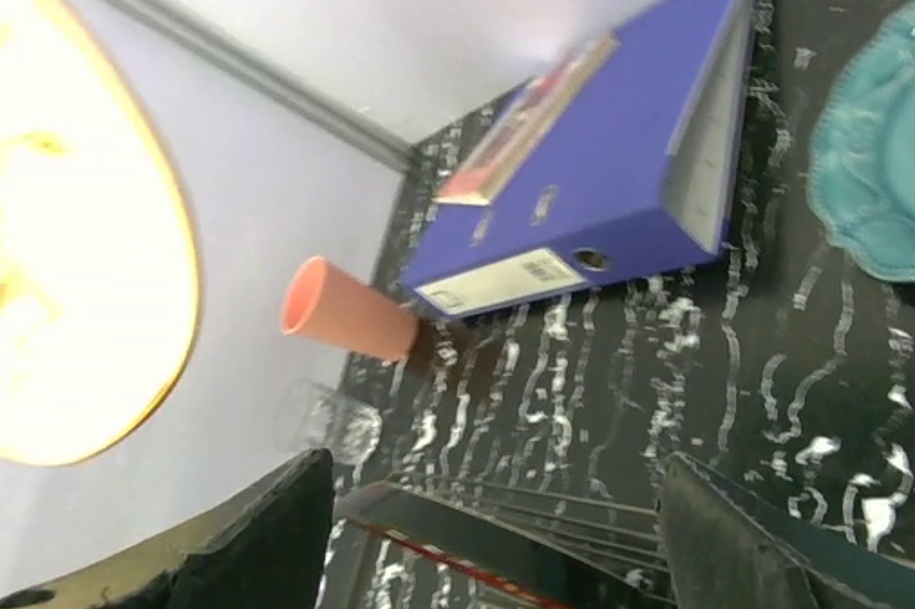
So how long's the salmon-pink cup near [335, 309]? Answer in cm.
14.4 centimeters
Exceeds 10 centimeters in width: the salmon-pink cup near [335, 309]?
Nope
